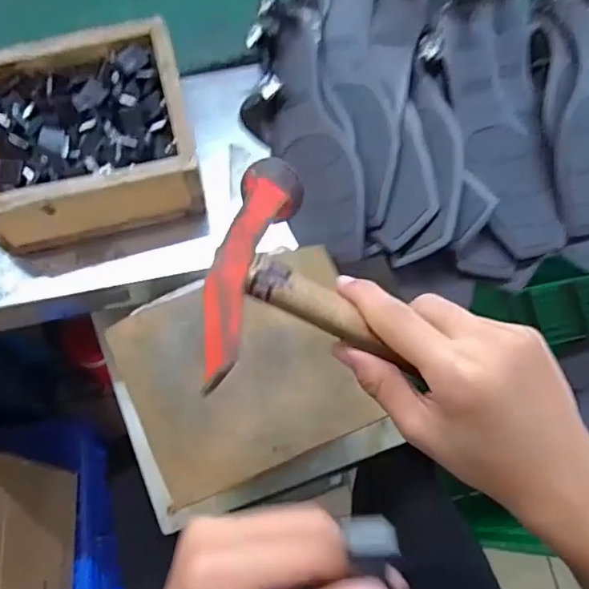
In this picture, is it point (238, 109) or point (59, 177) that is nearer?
point (59, 177)

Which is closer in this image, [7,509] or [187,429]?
[187,429]

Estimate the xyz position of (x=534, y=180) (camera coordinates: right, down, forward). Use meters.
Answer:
(0.198, -0.086, 0.467)

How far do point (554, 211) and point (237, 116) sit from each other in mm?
289

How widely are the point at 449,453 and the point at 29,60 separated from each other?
44.9 centimetres

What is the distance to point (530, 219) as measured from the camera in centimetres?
46.1

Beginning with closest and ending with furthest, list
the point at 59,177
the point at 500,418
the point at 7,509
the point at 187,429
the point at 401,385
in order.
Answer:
1. the point at 500,418
2. the point at 401,385
3. the point at 187,429
4. the point at 59,177
5. the point at 7,509

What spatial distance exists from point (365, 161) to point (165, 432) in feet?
0.870

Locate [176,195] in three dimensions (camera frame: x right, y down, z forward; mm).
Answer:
(-98, -75, 447)

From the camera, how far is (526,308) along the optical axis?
0.685 metres

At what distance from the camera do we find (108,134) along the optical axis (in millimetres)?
454

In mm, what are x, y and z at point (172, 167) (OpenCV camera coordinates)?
(-95, -91, 422)

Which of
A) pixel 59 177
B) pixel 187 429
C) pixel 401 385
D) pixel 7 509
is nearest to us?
pixel 401 385

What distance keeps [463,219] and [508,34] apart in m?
0.157

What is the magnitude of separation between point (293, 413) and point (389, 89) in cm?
27.1

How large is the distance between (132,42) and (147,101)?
53 mm

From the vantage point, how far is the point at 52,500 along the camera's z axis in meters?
0.719

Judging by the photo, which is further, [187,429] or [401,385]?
[187,429]

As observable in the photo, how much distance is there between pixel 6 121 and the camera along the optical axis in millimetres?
457

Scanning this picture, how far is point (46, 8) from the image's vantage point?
638mm

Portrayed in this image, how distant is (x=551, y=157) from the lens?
0.473 meters

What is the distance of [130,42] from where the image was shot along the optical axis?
1.578 feet

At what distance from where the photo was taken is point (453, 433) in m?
0.248
